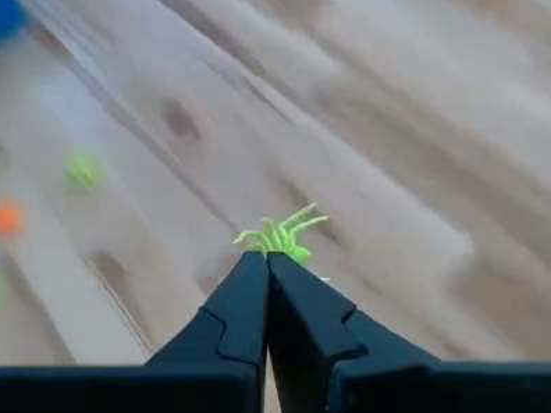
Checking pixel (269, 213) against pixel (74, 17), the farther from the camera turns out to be pixel (74, 17).
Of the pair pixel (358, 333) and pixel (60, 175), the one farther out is pixel (60, 175).
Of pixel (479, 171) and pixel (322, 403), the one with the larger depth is pixel (479, 171).
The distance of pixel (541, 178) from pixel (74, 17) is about 39.0 cm.
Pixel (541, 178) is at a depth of 27.0 cm.
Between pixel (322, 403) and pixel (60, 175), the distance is 31.7 cm.
